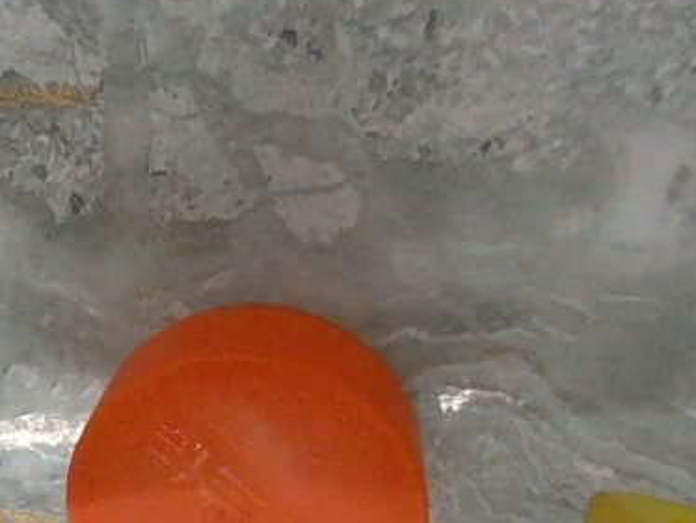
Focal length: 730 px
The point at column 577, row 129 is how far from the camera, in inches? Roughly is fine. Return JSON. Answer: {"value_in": 4}
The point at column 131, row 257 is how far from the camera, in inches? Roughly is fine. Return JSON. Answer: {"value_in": 4}
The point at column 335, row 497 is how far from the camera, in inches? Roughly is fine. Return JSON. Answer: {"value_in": 4}
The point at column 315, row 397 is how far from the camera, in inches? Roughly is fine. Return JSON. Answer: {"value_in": 4}
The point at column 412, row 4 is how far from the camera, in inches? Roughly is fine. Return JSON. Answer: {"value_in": 4}
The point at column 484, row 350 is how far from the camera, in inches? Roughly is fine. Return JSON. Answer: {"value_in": 4}
